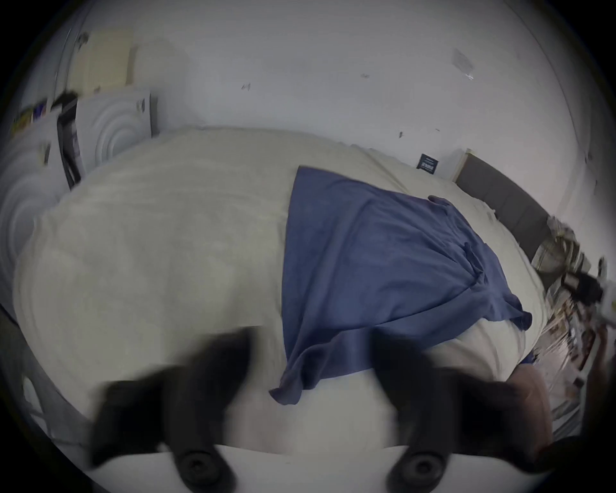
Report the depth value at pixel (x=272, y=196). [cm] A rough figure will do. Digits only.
25
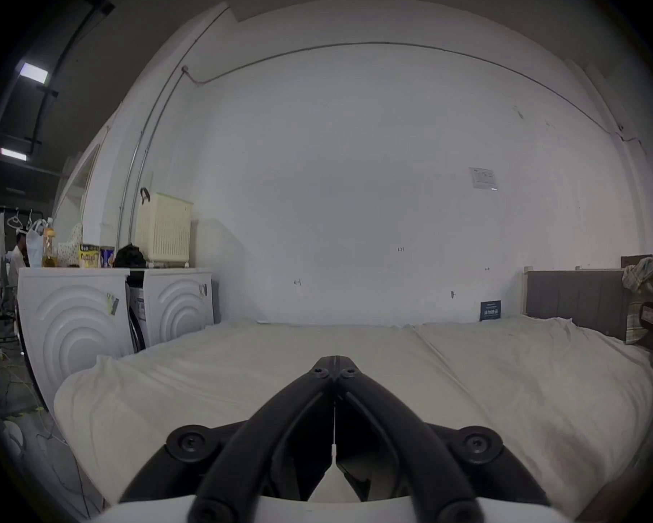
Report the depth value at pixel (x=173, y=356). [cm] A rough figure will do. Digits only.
57
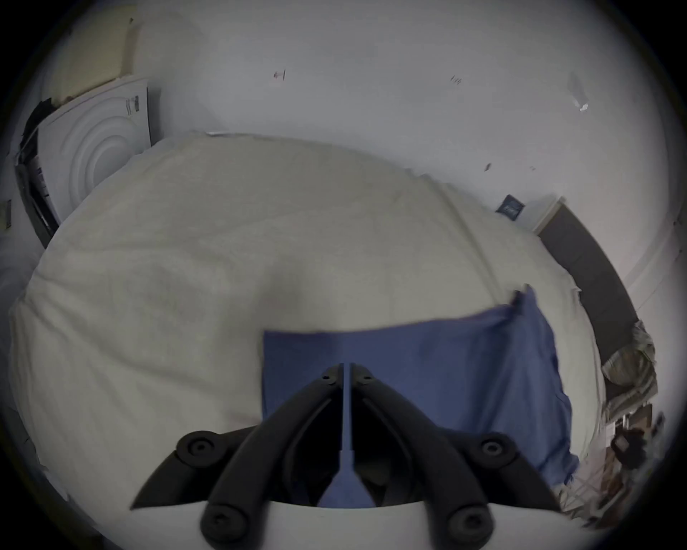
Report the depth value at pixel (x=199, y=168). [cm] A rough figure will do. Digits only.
38
